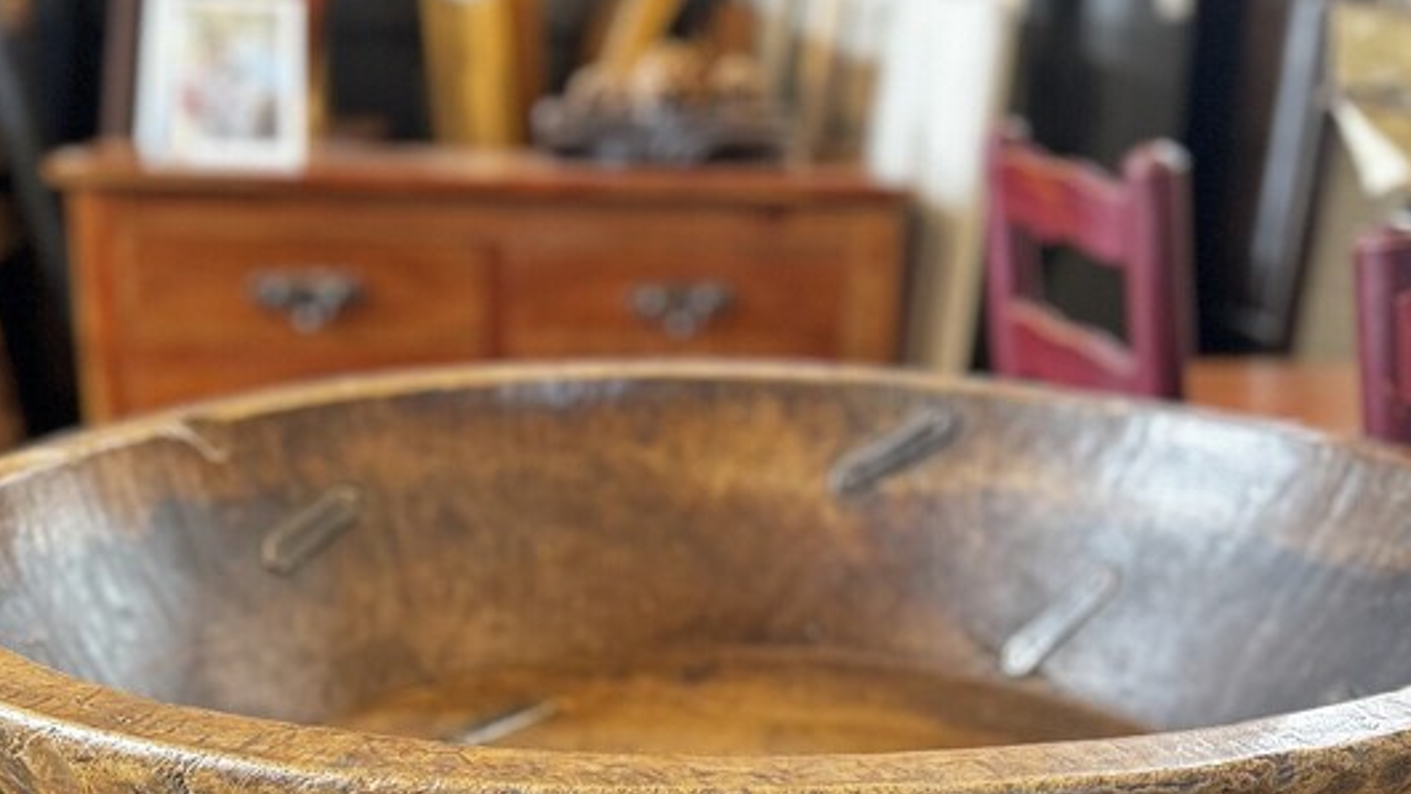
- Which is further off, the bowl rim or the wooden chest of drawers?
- the wooden chest of drawers
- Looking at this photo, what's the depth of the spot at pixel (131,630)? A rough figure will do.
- about 4 feet
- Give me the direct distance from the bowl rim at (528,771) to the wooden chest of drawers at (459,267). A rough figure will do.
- about 7 feet
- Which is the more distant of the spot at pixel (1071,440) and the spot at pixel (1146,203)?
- the spot at pixel (1146,203)
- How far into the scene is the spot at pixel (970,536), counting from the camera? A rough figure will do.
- about 5 feet
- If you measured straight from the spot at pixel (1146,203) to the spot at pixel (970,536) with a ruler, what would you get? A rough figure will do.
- about 2 feet
